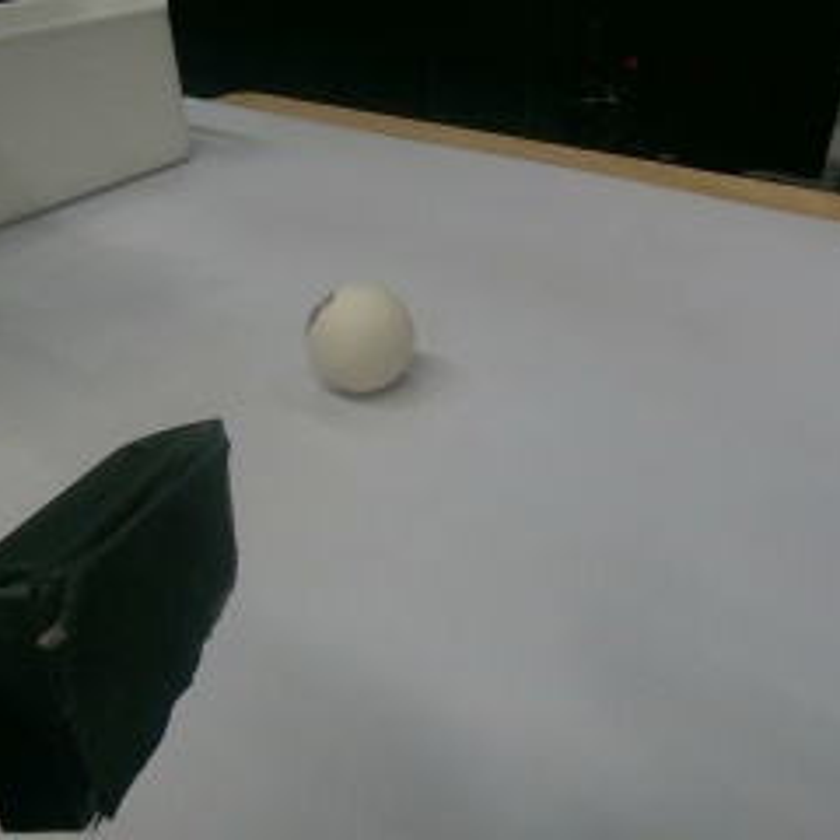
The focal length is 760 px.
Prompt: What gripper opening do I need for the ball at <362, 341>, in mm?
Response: approximately 38 mm

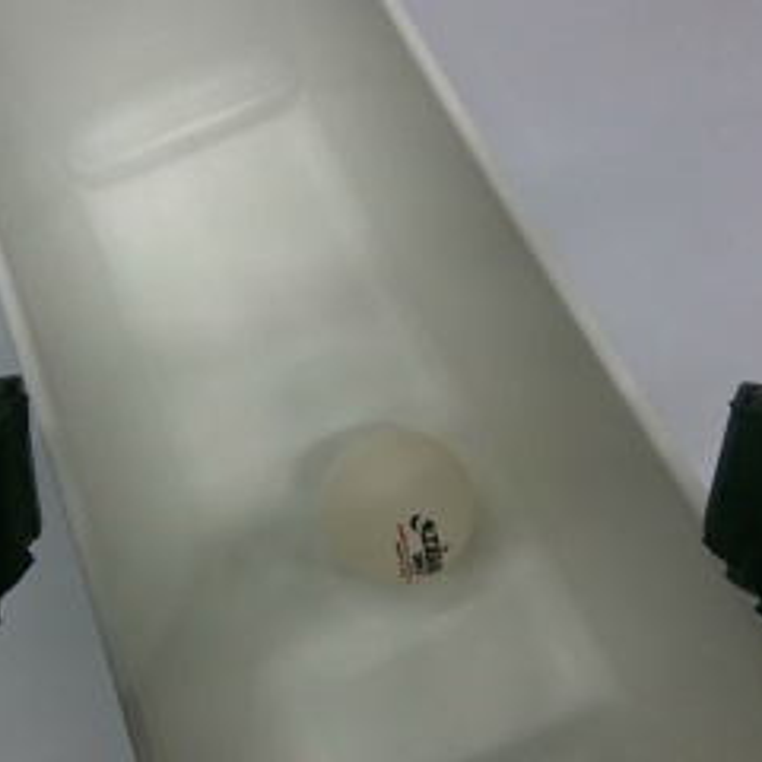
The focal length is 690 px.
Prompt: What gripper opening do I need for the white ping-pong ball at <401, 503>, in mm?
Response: approximately 38 mm

